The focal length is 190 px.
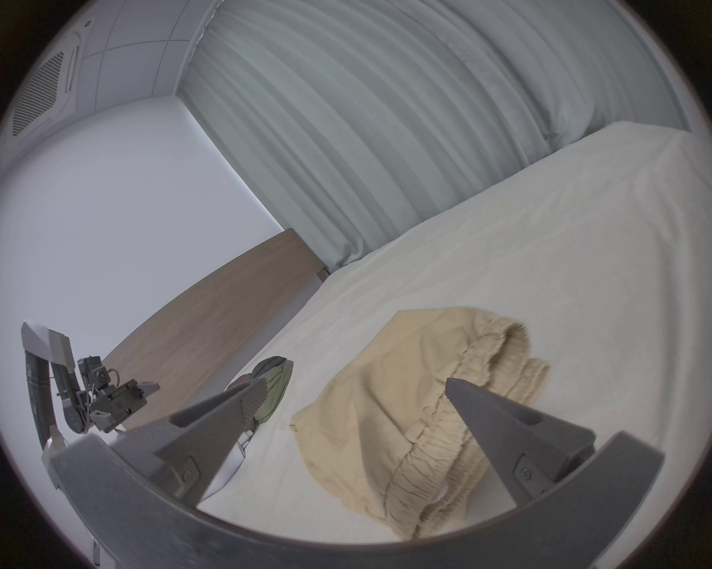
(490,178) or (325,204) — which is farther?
(325,204)

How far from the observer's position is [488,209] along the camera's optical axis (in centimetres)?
50.0

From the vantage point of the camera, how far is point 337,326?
0.53 metres

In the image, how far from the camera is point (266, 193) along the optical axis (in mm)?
1217

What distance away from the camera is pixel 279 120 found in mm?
913

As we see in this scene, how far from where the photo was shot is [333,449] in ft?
0.46

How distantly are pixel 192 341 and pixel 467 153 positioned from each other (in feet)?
5.02

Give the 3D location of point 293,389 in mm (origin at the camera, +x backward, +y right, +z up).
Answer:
(-388, -138, -233)

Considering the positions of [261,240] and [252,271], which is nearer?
[252,271]

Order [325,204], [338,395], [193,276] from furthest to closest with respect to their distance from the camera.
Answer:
[325,204] > [193,276] > [338,395]

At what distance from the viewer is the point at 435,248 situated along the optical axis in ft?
1.77

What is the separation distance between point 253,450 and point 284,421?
9.4 cm

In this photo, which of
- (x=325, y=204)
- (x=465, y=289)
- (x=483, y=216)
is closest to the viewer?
(x=465, y=289)

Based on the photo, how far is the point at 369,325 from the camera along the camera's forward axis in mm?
414

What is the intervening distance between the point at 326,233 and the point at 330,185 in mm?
315

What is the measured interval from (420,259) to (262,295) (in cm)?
88.1

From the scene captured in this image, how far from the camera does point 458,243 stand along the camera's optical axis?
17.92 inches

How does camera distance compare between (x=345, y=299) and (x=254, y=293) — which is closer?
(x=345, y=299)

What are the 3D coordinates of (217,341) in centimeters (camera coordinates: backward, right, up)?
(-78.3, -66.1, -27.1)

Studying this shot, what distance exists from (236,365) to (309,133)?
1320mm

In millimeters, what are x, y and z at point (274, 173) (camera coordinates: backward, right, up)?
(-1131, -543, 747)

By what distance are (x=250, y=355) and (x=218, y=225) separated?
0.83 meters

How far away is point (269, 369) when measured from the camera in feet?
1.53
